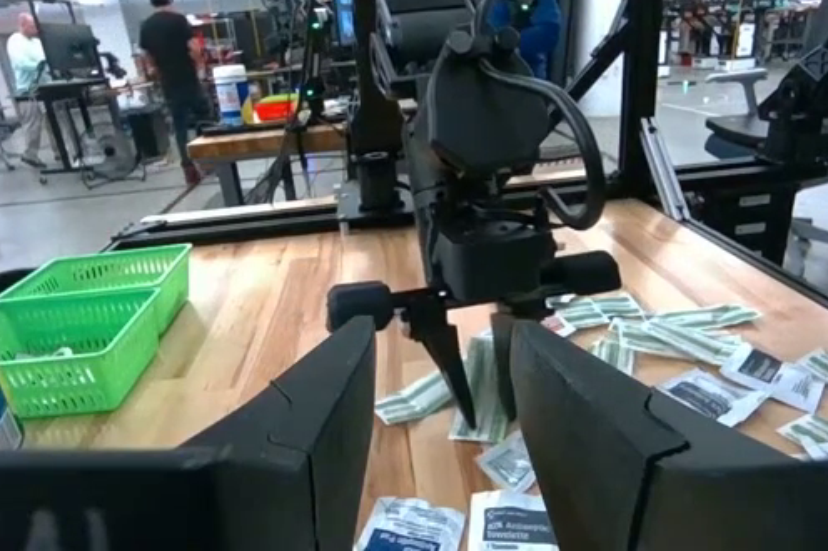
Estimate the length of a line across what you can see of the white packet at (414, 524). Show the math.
True span ≈ 5.3 cm
Opposite edges: (366, 524), (463, 524)
Span in pixels = 463 - 366 = 97 px
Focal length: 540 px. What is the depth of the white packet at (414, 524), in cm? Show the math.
Depth = focal length · true span / span in pixels = 540 · 5.3 / 97 = 29.5 cm
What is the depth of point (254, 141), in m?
1.811
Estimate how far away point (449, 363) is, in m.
0.357
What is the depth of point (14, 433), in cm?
35.5
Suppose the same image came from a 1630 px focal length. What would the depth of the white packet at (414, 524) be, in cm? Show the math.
Depth = focal length · true span / span in pixels = 1630 · 5.3 / 97 = 89.1 cm
